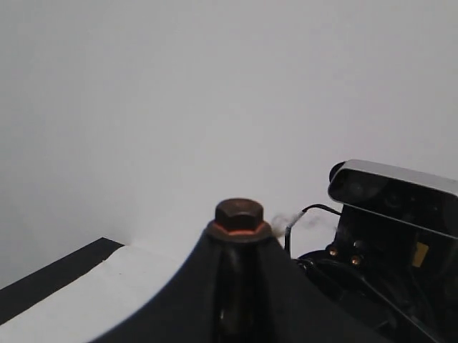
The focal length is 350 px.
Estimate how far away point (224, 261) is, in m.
0.095
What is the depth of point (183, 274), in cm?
8.6
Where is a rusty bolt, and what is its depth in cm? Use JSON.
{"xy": [236, 214], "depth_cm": 9.7}
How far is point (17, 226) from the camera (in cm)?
90.1
